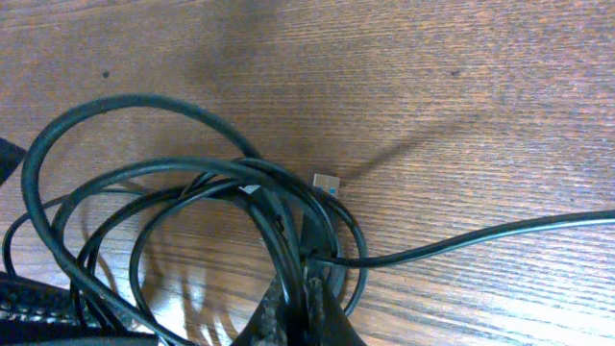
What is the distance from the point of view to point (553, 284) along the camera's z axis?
0.372 ft

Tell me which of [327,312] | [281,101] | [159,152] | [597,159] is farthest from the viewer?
[159,152]

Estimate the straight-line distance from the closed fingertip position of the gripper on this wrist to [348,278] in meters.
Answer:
0.05

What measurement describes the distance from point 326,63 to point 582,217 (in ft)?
0.38

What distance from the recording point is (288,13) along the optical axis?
0.497ft

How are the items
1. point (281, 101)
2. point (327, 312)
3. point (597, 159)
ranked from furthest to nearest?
point (281, 101) > point (597, 159) > point (327, 312)

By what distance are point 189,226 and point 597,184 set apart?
6.96 inches

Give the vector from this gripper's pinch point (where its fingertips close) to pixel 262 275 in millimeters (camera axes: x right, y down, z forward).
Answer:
(-20, 15, 57)

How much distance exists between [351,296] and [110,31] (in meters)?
0.21

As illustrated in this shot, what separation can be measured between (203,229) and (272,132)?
63 millimetres

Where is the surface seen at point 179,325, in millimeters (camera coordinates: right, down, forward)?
(-68, 83, 167)

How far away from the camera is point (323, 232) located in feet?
0.42

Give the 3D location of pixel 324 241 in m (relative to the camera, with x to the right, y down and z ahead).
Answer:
(0.008, 0.029, 0.130)

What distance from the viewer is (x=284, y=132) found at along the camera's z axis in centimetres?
15.0

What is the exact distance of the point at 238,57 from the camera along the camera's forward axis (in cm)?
16.0

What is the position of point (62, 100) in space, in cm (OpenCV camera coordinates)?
(-15.8, -4.7, 20.2)

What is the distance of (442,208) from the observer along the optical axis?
0.415 feet

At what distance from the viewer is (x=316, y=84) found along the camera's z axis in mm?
145

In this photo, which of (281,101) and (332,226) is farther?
(281,101)

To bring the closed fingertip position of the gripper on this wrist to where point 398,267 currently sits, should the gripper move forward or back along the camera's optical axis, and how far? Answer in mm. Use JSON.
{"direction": "forward", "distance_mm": 36}

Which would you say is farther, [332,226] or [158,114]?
[158,114]

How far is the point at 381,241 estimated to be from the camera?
0.439ft

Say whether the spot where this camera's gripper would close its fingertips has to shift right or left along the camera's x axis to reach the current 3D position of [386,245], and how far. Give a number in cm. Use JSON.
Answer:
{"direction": "right", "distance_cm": 3.5}

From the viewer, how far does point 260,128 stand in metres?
0.15

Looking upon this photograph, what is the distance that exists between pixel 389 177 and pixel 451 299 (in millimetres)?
55

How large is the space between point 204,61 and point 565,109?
0.535ft

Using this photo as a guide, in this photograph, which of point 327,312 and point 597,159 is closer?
point 327,312
